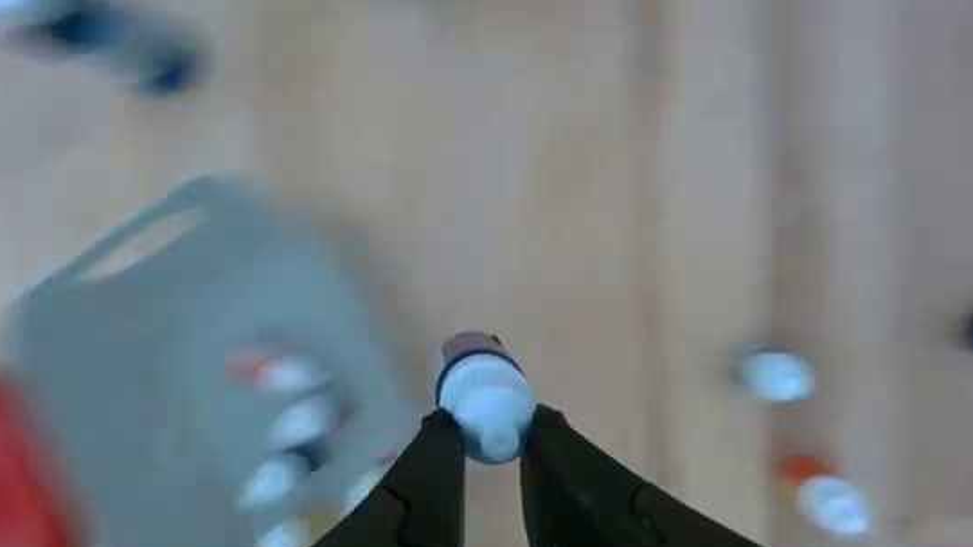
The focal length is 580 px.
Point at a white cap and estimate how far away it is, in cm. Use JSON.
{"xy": [831, 501], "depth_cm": 20.7}
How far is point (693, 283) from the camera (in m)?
0.243
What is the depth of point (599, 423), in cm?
25.7
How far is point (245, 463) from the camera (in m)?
0.300
